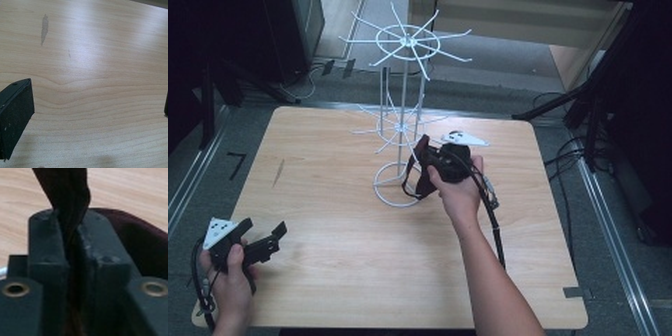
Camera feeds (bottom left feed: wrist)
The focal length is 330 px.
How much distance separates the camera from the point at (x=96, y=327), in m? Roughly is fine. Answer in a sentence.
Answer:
Looking through the camera, the point at (x=96, y=327) is about 0.08 meters away.
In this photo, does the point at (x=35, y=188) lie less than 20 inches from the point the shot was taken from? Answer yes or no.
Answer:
Yes.
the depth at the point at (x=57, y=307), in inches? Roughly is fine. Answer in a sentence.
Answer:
In camera coordinates, the point at (x=57, y=307) has a depth of 3 inches.
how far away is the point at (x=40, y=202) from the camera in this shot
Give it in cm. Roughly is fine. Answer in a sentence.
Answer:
Along the camera's viewing axis, the point at (x=40, y=202) is 31 centimeters out.
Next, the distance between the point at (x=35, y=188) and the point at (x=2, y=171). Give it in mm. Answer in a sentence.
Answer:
A string stretched from the point at (x=35, y=188) to the point at (x=2, y=171) would measure 52 millimeters.
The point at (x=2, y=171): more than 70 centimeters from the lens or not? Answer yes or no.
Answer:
No.
